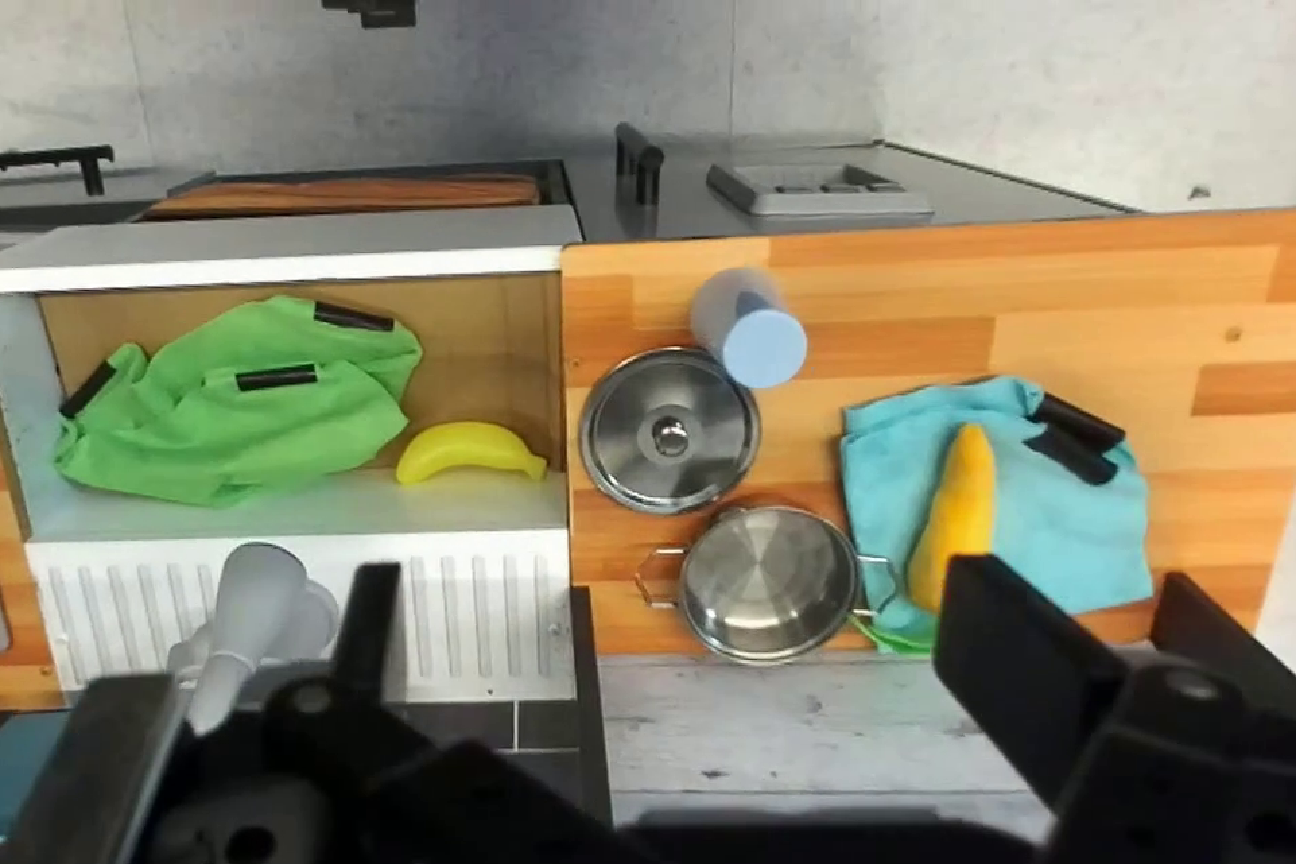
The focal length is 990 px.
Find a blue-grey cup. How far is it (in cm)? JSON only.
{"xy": [752, 336], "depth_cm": 45.1}
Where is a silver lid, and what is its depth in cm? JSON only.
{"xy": [637, 452], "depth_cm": 55.2}
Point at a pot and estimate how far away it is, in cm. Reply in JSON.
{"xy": [771, 585], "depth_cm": 56.3}
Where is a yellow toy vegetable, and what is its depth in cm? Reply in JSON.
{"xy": [959, 507], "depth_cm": 50.9}
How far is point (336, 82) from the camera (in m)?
1.01
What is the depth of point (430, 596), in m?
0.59
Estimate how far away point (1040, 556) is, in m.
0.55
